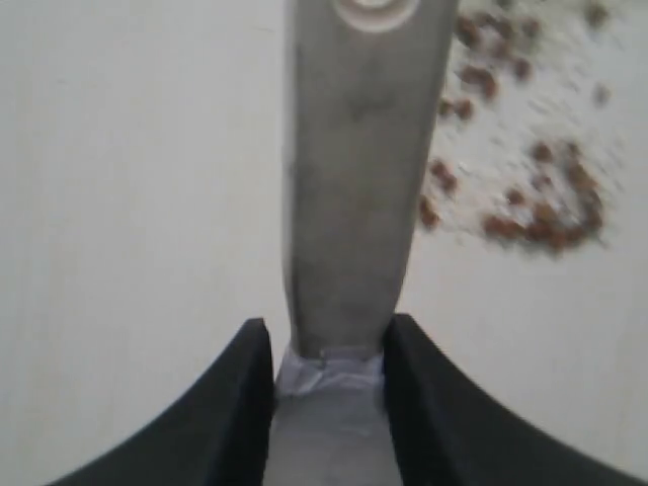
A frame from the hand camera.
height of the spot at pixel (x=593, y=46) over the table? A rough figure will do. It's 0.00 m up.
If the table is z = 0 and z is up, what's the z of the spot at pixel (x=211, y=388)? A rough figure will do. It's 0.19 m up.
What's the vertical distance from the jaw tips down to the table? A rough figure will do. The tips are 0.15 m up.
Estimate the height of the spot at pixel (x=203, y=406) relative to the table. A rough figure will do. Its height is 0.19 m.
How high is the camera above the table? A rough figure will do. It's 0.25 m up.
